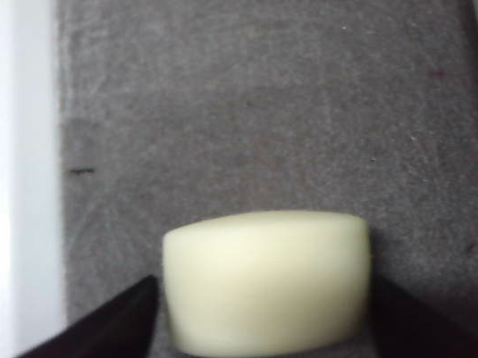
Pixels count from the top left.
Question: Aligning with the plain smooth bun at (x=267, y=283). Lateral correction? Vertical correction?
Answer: Right by 0.1 centimetres, up by 1.5 centimetres

